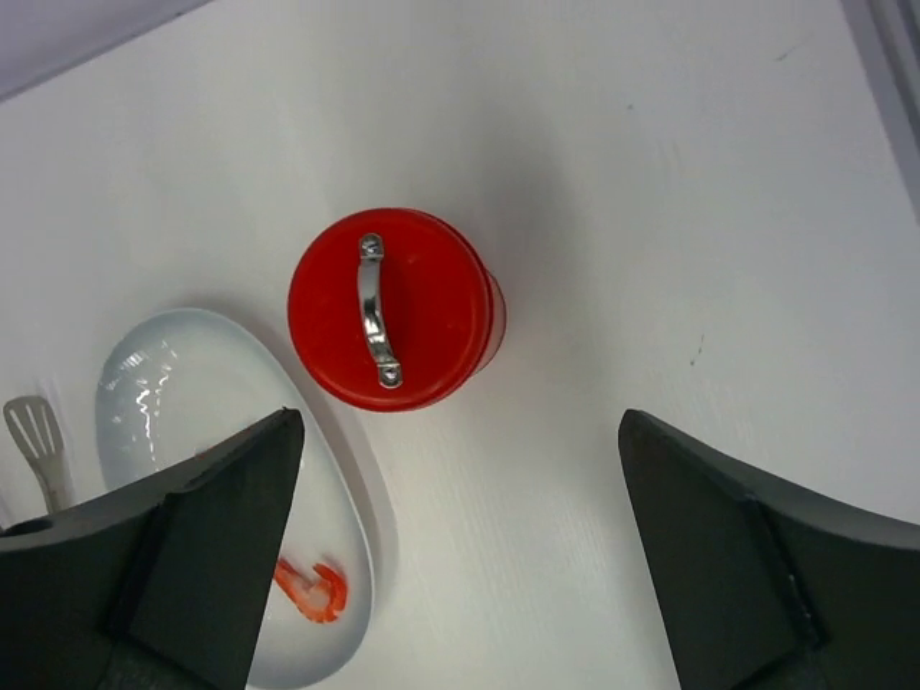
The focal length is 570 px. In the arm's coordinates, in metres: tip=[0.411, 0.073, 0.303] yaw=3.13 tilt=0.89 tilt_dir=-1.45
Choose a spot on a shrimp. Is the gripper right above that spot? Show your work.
Shrimp: pixel (321, 600)
Going straight down, the gripper lands at: (523, 378)
Gap right in the image ~ -0.162 m
Gap up in the image ~ -0.177 m
Image right, in the arm's axes = (cos(yaw), sin(yaw)) = (cos(3.13), sin(3.13)) = (-1.000, 0.012)
Image up, in the arm's axes = (-sin(yaw), cos(yaw)) = (-0.012, -1.000)
Move = gap right * image right + gap up * image up = -0.162 * (-1.000, 0.012) + (-0.177) * (-0.012, -1.000) = (0.164, 0.175) m
Goal = tip + move = (0.411, 0.073) + (0.164, 0.175) = (0.575, 0.248) m
Length of the move = sqrt(0.164**2 + 0.175**2) = 0.240 m
Lined up (within 0.02 m)? 0.240 >= 0.02, so no
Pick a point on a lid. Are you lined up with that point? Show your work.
Lid: pixel (436, 295)
Going straight down, the gripper lands at: (523, 378)
Gap right in the image ~ -0.034 m
Gap up in the image ~ 0.048 m
Image right, in the arm's axes = (cos(yaw), sin(yaw)) = (cos(3.13), sin(3.13)) = (-1.000, 0.012)
Image up, in the arm's axes = (-sin(yaw), cos(yaw)) = (-0.012, -1.000)
Move = gap right * image right + gap up * image up = -0.034 * (-1.000, 0.012) + 0.048 * (-0.012, -1.000) = (0.033, -0.048) m
Goal = tip + move = (0.411, 0.073) + (0.033, -0.048) = (0.444, 0.025) m
Length of the move = sqrt(0.033**2 + (-0.048)**2) = 0.058 m
Lined up (within 0.02 m)? 0.058 >= 0.02, so no
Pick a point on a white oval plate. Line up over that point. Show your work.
White oval plate: pixel (187, 380)
Going straight down, the gripper lands at: (523, 378)
Gap right in the image ~ -0.278 m
Gap up in the image ~ -0.001 m
Image right, in the arm's axes = (cos(yaw), sin(yaw)) = (cos(3.13), sin(3.13)) = (-1.000, 0.012)
Image up, in the arm's axes = (-sin(yaw), cos(yaw)) = (-0.012, -1.000)
Move = gap right * image right + gap up * image up = -0.278 * (-1.000, 0.012) + (-0.001) * (-0.012, -1.000) = (0.278, -0.002) m
Goal = tip + move = (0.411, 0.073) + (0.278, -0.002) = (0.689, 0.071) m
Length of the move = sqrt(0.278**2 + (-0.002)**2) = 0.278 m
Lined up before moving (within 0.02 m)? 0.278 >= 0.02, so no
